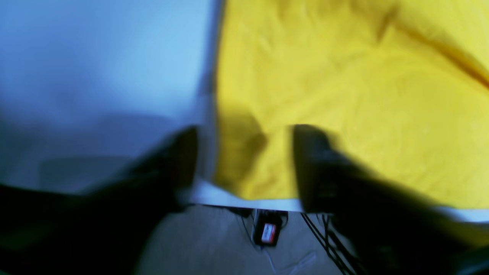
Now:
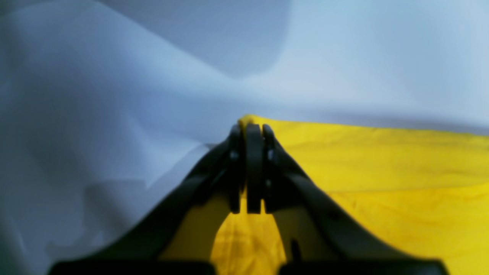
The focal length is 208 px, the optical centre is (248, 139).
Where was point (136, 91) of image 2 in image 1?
out of view
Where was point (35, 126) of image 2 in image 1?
out of view
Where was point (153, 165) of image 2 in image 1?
out of view
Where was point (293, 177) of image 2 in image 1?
on the gripper
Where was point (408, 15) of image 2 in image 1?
out of view
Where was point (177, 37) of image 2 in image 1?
out of view
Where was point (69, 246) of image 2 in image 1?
out of view
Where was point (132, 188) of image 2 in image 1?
out of view
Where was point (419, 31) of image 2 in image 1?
out of view
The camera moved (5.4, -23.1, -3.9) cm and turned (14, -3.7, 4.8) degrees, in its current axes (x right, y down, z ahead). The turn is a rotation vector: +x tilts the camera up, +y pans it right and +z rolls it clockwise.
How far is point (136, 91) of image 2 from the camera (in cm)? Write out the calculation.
Match in image 1: out of view, so can't triangulate
Estimated depth ≈ 19.9 cm
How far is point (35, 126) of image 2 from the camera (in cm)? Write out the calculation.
Match in image 1: out of view, so can't triangulate
Estimated depth ≈ 18.8 cm
